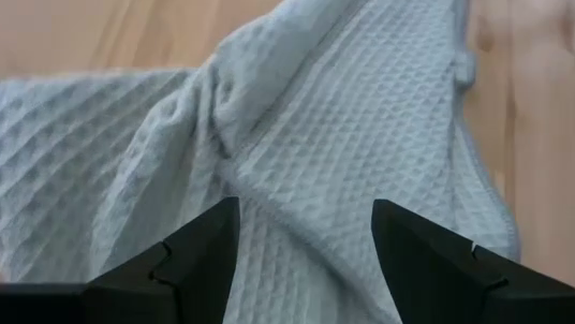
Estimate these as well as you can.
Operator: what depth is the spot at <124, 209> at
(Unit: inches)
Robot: 5.9 in
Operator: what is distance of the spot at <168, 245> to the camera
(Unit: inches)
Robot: 2.9 in
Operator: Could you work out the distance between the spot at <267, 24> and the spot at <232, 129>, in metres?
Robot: 0.070 m
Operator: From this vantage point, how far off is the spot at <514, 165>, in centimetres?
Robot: 26.1 cm
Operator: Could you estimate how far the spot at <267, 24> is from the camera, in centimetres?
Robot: 19.5 cm
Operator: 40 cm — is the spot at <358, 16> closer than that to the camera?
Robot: yes
